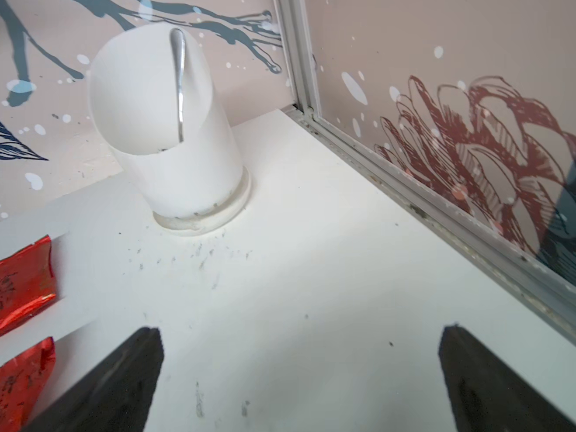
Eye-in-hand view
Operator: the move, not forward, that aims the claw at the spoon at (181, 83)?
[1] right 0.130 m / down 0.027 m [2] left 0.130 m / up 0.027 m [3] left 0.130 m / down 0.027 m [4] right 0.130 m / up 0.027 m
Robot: [2] left 0.130 m / up 0.027 m
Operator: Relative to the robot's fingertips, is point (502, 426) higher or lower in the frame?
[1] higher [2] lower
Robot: [2] lower
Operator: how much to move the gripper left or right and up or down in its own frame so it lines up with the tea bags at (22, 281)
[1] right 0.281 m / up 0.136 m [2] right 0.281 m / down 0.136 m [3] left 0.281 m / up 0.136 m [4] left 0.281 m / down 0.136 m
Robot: [4] left 0.281 m / down 0.136 m
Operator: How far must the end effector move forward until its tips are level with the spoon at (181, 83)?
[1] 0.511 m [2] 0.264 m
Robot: [2] 0.264 m
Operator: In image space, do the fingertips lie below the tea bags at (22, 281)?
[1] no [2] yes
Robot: [2] yes
